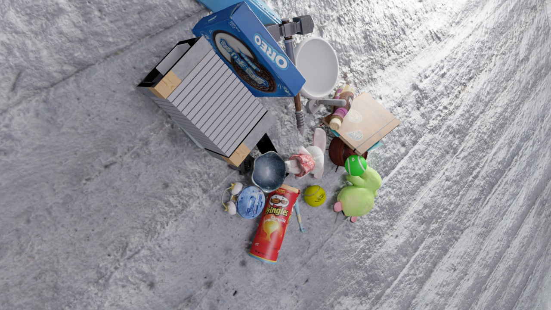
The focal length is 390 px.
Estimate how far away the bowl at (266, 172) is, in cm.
105.7
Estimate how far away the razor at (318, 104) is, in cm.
116.9
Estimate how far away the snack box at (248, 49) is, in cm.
93.9
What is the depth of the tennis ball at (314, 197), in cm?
119.9
